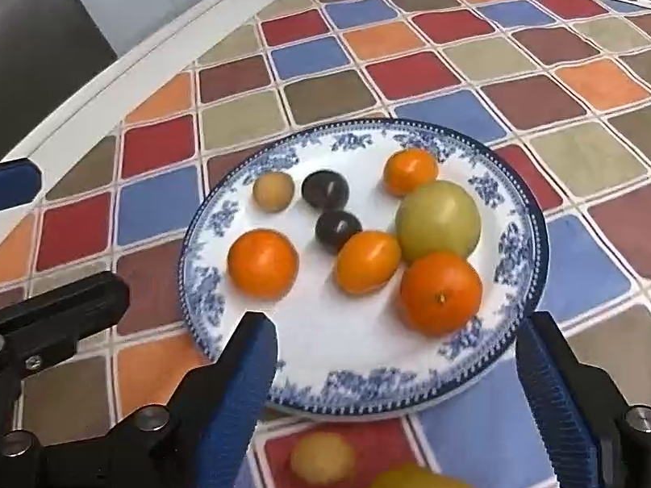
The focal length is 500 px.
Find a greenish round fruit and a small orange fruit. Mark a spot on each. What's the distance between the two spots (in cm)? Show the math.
Greenish round fruit: pixel (436, 216), depth: about 25.8 cm
Small orange fruit: pixel (260, 256), depth: about 25.4 cm
Offset across the image: about 9.4 cm
Depth offset = 25.8 - 25.4 = 0.4 cm
Straight-line distance = sqrt(offset across the image^2 + depth offset^2) = sqrt(9.4^2 + 0.4^2) = 9.4 cm
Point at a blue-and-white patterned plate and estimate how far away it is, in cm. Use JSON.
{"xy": [350, 358], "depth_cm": 24.0}
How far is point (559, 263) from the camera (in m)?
0.279
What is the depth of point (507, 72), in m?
0.423
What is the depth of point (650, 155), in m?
0.339
